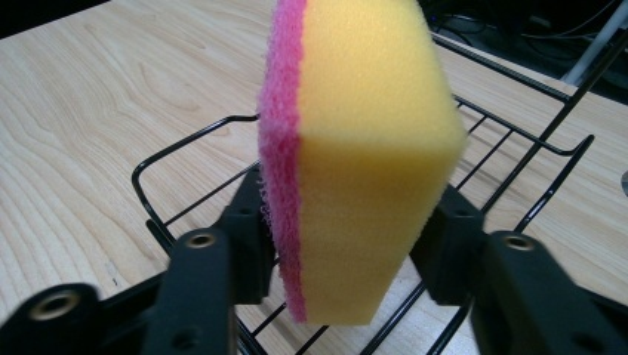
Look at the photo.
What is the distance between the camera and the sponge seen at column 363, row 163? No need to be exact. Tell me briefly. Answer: The depth is 4 cm.
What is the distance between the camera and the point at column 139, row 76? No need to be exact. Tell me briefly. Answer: The depth is 30 cm.
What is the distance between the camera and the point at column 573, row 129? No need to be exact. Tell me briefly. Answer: The depth is 24 cm.
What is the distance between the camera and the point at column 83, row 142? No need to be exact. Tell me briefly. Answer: The depth is 24 cm.
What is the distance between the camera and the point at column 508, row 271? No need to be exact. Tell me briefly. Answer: The depth is 6 cm.
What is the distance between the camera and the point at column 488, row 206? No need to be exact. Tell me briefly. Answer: The depth is 20 cm.
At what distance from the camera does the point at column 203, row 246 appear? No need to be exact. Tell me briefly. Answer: 7 cm from the camera.
